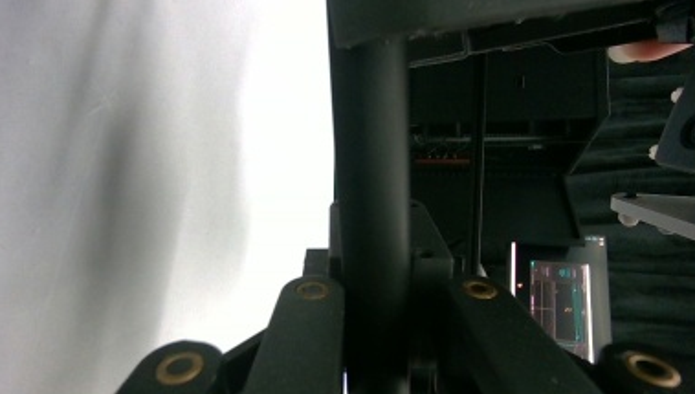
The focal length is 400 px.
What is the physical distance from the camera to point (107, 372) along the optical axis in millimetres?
116

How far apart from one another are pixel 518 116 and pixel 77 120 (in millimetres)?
1807

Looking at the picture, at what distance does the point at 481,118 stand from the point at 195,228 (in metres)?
1.236

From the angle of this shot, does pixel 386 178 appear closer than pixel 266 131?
Yes

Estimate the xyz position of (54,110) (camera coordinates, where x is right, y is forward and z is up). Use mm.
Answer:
(-75, 100, 22)

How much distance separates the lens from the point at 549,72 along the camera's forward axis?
1693 millimetres

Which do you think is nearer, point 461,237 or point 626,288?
point 461,237

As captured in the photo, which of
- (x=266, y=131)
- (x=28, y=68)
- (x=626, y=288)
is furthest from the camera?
(x=626, y=288)

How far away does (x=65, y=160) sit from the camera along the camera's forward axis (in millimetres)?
103

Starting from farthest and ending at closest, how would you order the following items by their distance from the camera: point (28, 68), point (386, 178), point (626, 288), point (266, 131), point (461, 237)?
point (626, 288), point (461, 237), point (266, 131), point (28, 68), point (386, 178)

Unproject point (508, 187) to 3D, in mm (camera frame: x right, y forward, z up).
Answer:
(767, 1907, 43)

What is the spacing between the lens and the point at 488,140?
6.410 ft

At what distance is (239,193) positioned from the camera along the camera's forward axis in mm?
180

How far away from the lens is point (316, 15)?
256 mm

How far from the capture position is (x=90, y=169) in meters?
0.110

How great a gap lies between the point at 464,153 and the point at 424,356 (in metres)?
2.078

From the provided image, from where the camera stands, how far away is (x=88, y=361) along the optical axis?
0.110 m

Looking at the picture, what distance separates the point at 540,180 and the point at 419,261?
2050mm

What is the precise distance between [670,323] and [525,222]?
52.79 inches

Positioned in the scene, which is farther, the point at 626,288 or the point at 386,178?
the point at 626,288

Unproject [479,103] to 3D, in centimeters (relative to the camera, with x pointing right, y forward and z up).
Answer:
(42.0, 127.8, 29.7)

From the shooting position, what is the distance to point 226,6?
0.554 feet

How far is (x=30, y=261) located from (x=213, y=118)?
86mm
